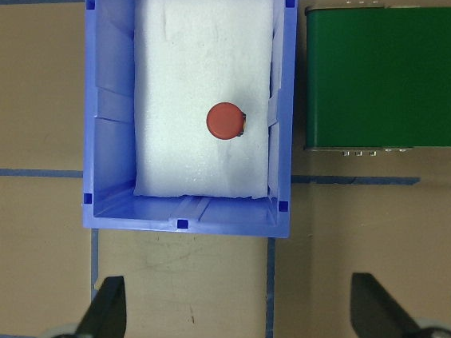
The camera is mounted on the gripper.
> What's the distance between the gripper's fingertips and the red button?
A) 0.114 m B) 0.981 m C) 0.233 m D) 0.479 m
C)
